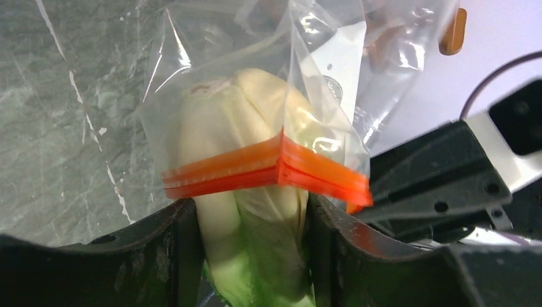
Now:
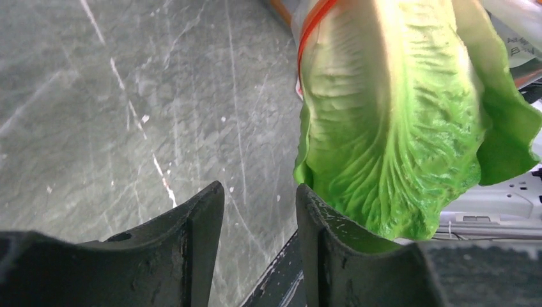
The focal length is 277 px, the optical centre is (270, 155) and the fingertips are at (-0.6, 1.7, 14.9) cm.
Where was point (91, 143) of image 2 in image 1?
[42, 159]
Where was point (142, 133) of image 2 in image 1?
[97, 146]
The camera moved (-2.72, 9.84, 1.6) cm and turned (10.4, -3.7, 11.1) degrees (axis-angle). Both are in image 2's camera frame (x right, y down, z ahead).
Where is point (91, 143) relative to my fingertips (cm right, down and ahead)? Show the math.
Same point in image 1: (42, 159)
Lens distortion: small
With the camera's turn undone = (42, 159) rotated by (-10.4, 3.7, -11.1) degrees = (73, 250)
Disparity in y = 250 − 143 = 107 px
Pixels from centre = 250 − 155 = 95 px
Depth = (focal length × move down − pixels from centre × move ahead) / disparity = (277 × 9.84 − 95 × 1.6) / 107 = (2725.68 − 152) / 107 = 2573.68 / 107 = 24.1 cm
Right of the camera ≈ -15.8 cm
Down from the camera ≈ -1.0 cm
From the fingertips = (right, down, depth) − fingertips = (-15.8, -1.0, 24.1) − (-0.6, 1.7, 14.9) = (-15.2, -2.7, 9.2) cm
If I closed now, would that point be between the fingertips? no
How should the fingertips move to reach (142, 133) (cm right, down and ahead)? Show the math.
Same point in image 1: (97, 146)
Lens distortion: small
With the camera's turn undone = (97, 146) rotated by (-10.4, 3.7, -11.1) degrees = (124, 227)
Disparity in y = 227 − 133 = 94 px
Pixels from centre = 227 − 155 = 72 px
Depth = (focal length × move down − pixels from centre × move ahead) / disparity = (277 × 9.84 − 72 × 1.6) / 94 = (2725.68 − 115.2) / 94 = 2610.48 / 94 = 27.8 cm
Right of the camera = (x − centre x) × depth / focal length = (142 − 270) × 27.8 / 277 = -12.8 cm
Down from the camera = (y − centre y) × depth / focal length = (133 − 155) × 27.8 / 277 = -2.2 cm
From the fingertips = (right, down, depth) − fingertips = (-12.8, -2.2, 27.8) − (-0.6, 1.7, 14.9) = (-12.2, -3.9, 12.9) cm
If I closed now, would that point be between the fingertips? no
